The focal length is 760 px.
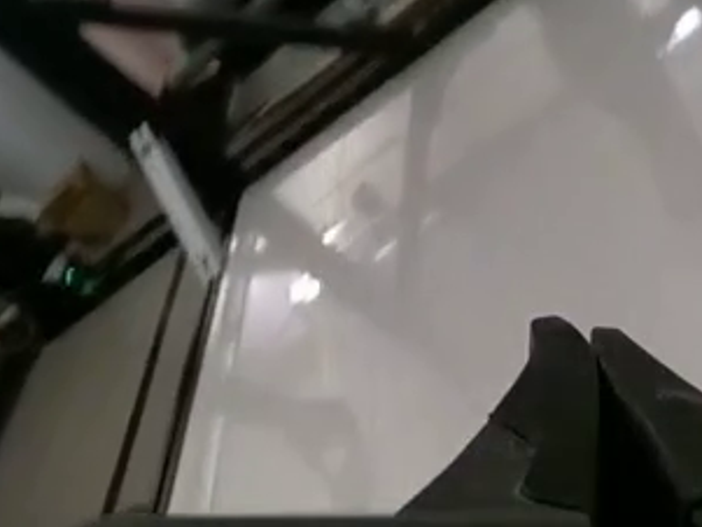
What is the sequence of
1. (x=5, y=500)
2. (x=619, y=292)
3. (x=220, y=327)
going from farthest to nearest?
(x=5, y=500), (x=220, y=327), (x=619, y=292)

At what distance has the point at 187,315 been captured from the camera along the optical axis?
25.67 inches

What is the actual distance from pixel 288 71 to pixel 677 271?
535 mm

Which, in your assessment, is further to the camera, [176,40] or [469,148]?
[176,40]

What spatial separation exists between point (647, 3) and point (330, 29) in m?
0.286

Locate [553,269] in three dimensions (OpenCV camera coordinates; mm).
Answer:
(102, 3, 368)

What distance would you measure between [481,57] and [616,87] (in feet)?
0.544

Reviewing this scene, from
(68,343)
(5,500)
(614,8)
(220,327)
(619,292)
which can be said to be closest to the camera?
(619,292)

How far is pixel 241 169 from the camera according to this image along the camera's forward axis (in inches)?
29.04

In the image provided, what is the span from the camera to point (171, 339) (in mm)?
649

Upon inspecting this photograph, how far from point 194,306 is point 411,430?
0.321 metres

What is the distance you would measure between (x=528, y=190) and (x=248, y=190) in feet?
1.205

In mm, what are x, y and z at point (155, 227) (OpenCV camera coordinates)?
(-183, -36, 787)

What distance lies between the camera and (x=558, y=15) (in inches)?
20.47

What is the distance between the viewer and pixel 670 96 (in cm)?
37.9

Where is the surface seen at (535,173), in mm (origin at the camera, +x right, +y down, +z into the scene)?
(108, -52, 428)

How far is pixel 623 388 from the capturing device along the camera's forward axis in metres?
0.080

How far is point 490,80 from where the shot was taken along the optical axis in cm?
53.3

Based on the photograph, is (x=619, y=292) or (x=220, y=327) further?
(x=220, y=327)

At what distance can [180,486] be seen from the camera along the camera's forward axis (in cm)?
49.9

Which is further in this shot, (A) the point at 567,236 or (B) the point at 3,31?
(B) the point at 3,31

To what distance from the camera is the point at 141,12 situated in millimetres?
636

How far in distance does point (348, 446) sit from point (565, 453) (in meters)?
0.348
